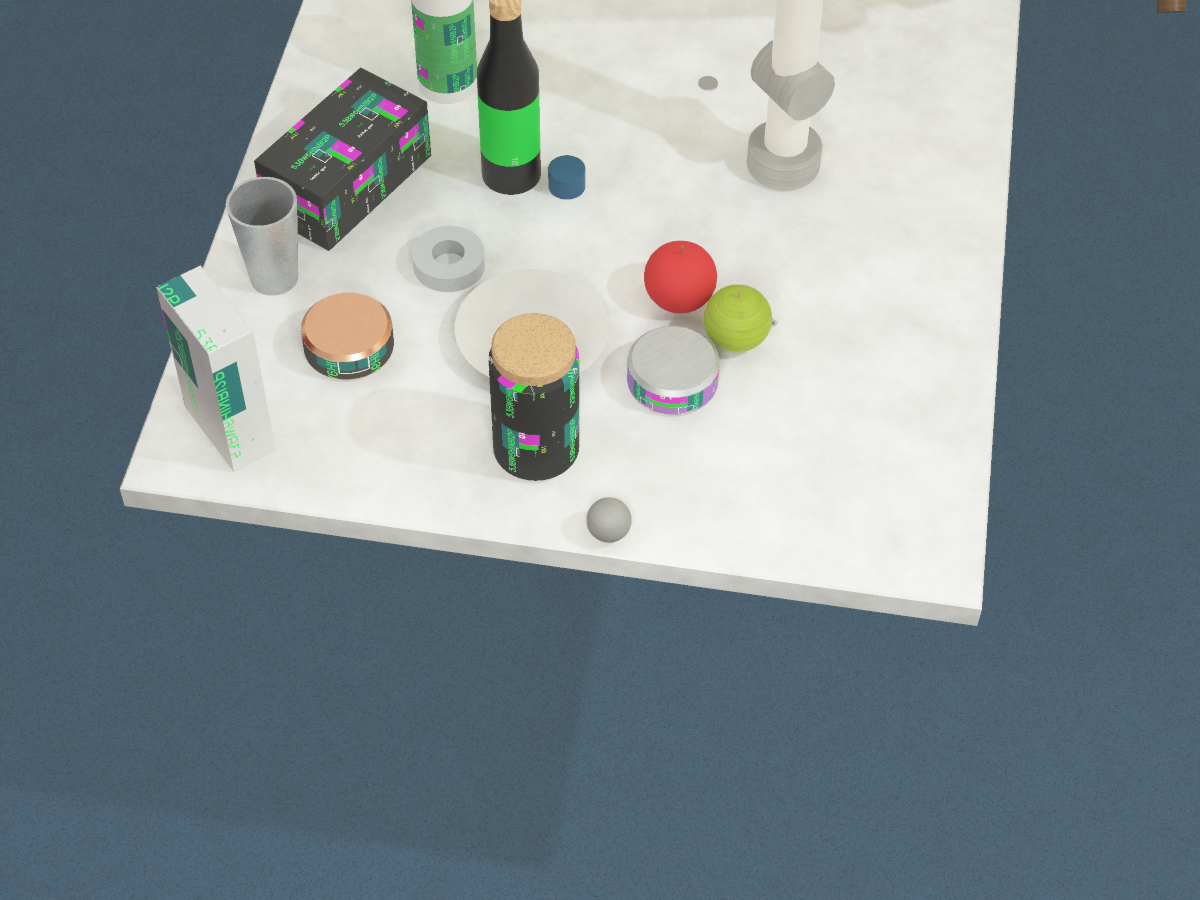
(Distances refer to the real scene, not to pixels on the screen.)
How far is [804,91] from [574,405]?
414 mm

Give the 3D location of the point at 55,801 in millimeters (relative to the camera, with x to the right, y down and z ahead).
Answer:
(-628, 405, 2412)

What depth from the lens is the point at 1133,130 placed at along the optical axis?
3.091 meters

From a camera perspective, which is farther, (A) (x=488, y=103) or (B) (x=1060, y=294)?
(B) (x=1060, y=294)

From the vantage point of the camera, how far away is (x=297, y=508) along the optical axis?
186.4cm

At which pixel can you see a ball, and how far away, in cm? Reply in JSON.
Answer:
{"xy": [609, 520], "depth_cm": 181.5}

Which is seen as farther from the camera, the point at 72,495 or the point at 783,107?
the point at 72,495

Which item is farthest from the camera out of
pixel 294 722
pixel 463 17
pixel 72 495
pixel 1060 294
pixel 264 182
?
pixel 1060 294

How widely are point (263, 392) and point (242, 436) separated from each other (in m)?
0.051

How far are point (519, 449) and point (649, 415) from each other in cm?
14.9

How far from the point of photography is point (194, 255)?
9.600ft

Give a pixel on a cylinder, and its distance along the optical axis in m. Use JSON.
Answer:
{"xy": [566, 177], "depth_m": 2.079}

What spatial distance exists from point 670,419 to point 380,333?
0.921ft

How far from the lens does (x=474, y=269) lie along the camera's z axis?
2.013 metres

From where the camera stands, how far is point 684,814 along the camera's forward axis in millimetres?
2408

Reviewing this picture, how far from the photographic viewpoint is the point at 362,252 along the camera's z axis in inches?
80.75

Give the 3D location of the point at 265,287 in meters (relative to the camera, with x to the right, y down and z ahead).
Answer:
(-0.321, -0.156, 2.006)

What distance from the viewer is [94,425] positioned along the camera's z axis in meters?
2.743

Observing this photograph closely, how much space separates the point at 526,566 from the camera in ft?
8.576
